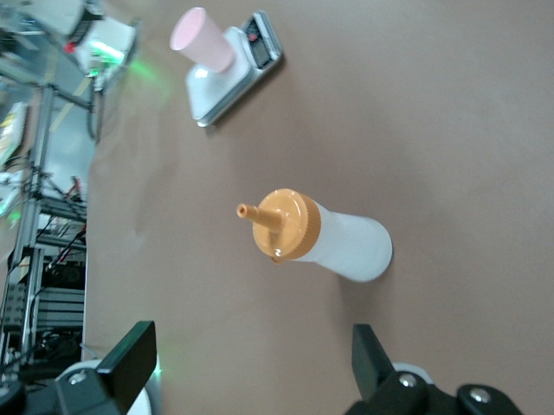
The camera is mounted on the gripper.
Prompt: Which way and how far, horizontally and vertically, to line the fingers up with the bottle seen at (293, 228)?
Response: 22 millimetres right and 36 millimetres up.

Prompt: 40 millimetres forward along the gripper axis — would that still leave it short of the bottle seen at (293, 228)? (Y/N)
Response: Y.

